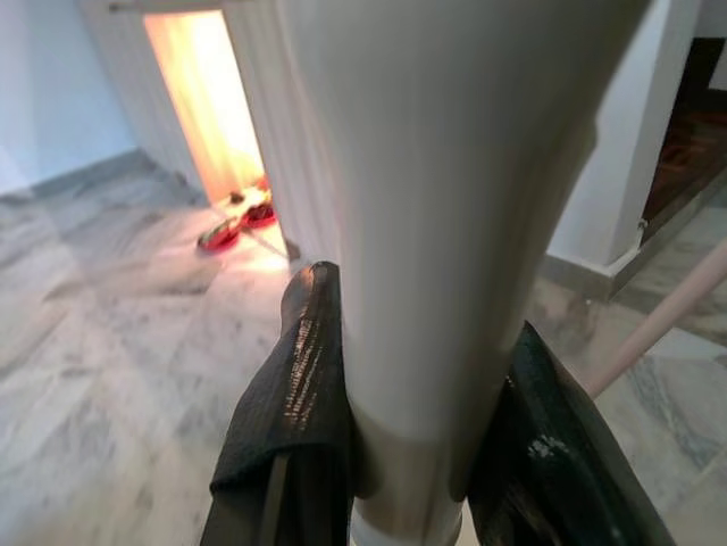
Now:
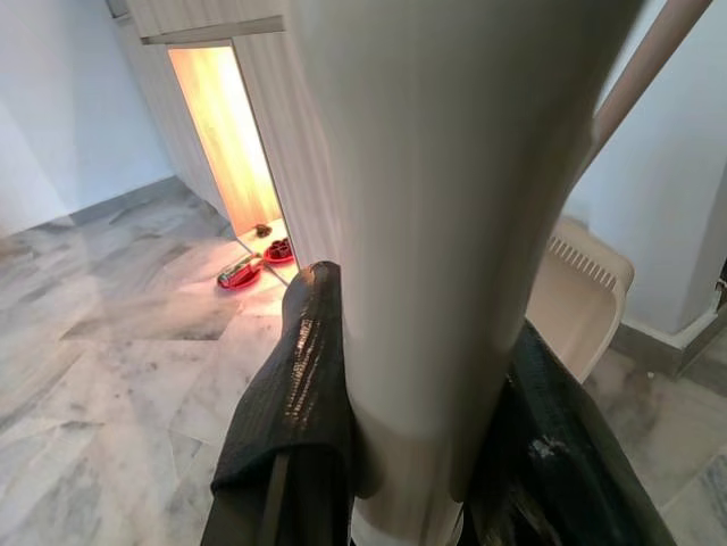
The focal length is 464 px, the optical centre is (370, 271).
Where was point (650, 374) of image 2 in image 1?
[588, 301]
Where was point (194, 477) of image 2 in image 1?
[200, 403]
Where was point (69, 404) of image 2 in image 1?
[64, 355]
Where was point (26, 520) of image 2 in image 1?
[41, 450]
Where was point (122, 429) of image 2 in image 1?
[121, 372]
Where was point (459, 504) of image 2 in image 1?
on the gripper
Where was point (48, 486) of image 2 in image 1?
[57, 422]
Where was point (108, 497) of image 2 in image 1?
[119, 427]
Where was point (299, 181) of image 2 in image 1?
[287, 138]
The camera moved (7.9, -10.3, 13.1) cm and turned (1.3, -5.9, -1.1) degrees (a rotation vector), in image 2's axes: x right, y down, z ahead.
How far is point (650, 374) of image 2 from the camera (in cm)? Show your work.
Match in image 1: (588, 301)
Lens distortion: small
With the camera's turn undone = (588, 301) rotated by (-1.3, 5.9, 1.1) degrees = (649, 319)
Parallax in y = 319 - 374 = -55 px
Pixels from centre = 319 - 271 = 48 px
Depth = (focal length * move down - pixels from centre * move ahead) / parallax = (464 * (-10.3) - 48 * 13.1) / (-55) = (-4779.2 - 628.8) / (-55) = -5408 / (-55) = 98.3 cm
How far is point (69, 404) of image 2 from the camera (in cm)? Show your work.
Match in image 1: (64, 355)
Lens distortion: small
With the camera's turn undone = (64, 355) rotated by (-1.3, 5.9, 1.1) degrees = (126, 355)
Parallax in x = 126 - 69 = 57 px
Pixels from centre = 126 - 370 = -244 px
Depth = (focal length * move right - pixels from centre * move ahead) / parallax = (464 * 7.9 - (-244) * 13.1) / 57 = (3665.6 - (-3196.4)) / 57 = 6862 / 57 = 120.4 cm
